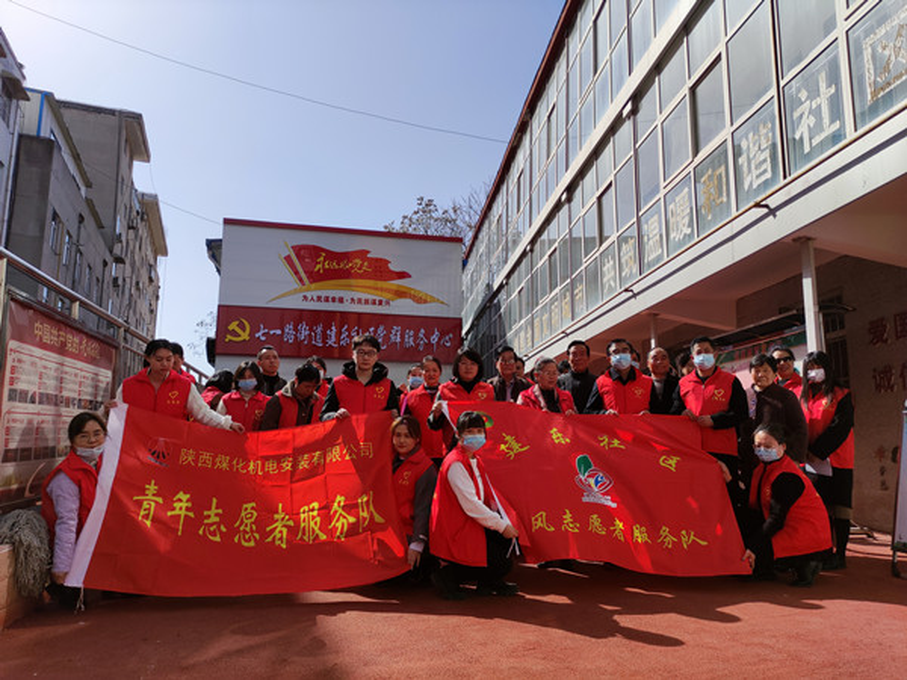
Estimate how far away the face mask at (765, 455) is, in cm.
420.0
